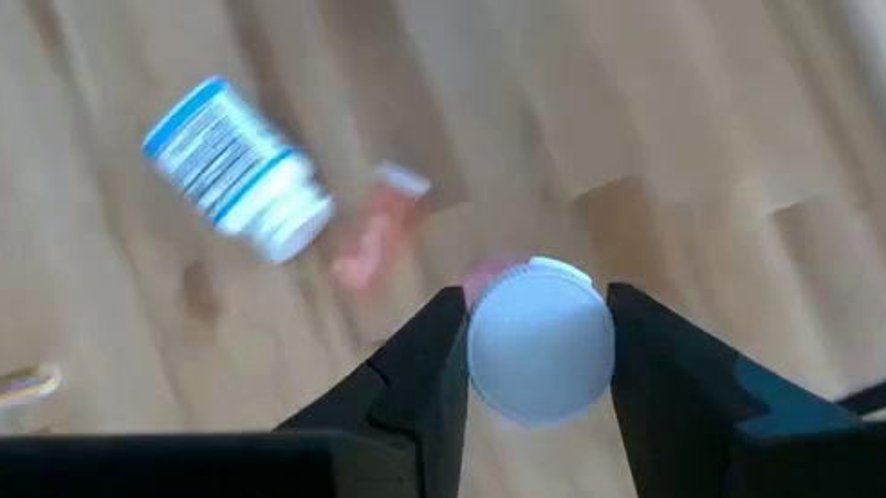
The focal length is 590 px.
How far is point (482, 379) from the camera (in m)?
0.10
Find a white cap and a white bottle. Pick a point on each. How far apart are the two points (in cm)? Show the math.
White cap: pixel (542, 320), depth ≈ 9.8 cm
White bottle: pixel (226, 157), depth ≈ 26.6 cm
Gap in the image plane ≈ 13.4 cm
Depth gap = 26.6 - 9.8 = 16.8 cm
Total distance = √(gap in the image plane² + depth gap²) = √(13.4² + 16.8²) = 21.5 cm
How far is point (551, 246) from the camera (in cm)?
29.9
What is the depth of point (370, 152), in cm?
30.5
